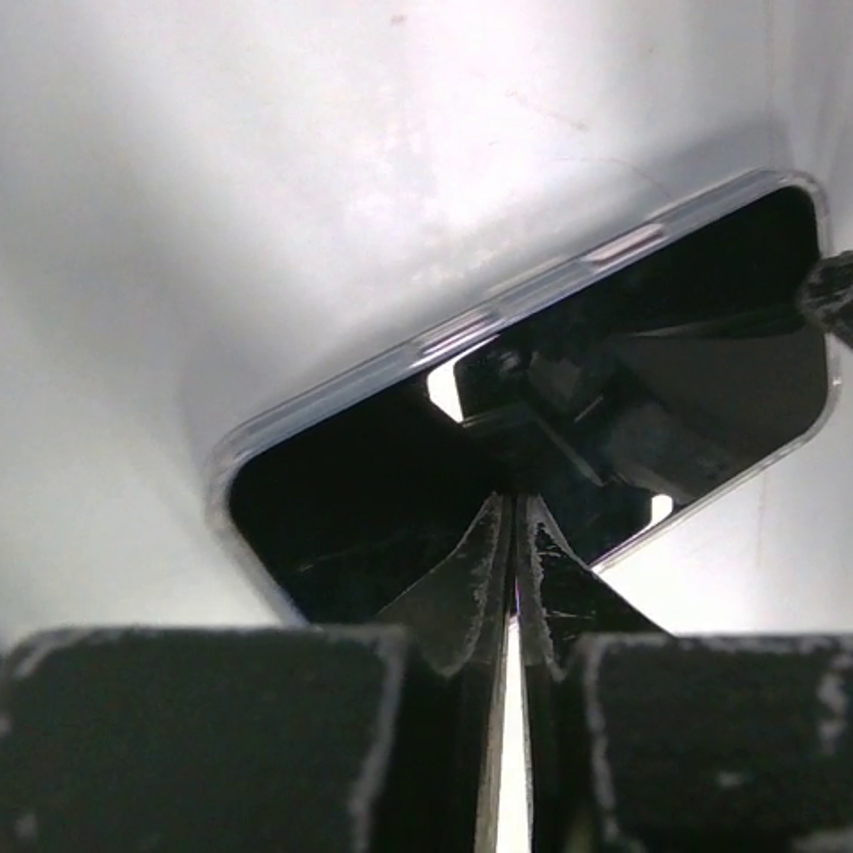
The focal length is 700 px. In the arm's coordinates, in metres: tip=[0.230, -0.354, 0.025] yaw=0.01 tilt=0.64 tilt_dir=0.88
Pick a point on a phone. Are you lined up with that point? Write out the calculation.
Phone: pixel (624, 381)
Spot straight below the gripper: (492, 494)
Gap right in the picture ≈ 0.033 m
Gap up in the picture ≈ 0.022 m
Picture right, in the arm's axes = (cos(yaw), sin(yaw)) = (cos(0.01), sin(0.01)) = (1.000, 0.010)
Picture up, in the arm's axes = (-sin(yaw), cos(yaw)) = (-0.010, 1.000)
Move = gap right × picture right + gap up × picture up = 0.033 × (1.000, 0.010) + 0.022 × (-0.010, 1.000) = (0.033, 0.022) m
New position = tip + move = (0.230, -0.354) + (0.033, 0.022) = (0.263, -0.332) m
Length of the move = √(0.033² + 0.022²) = 0.040 m
Lined up (within 0.02 m)? 0.040 ≥ 0.02, so no
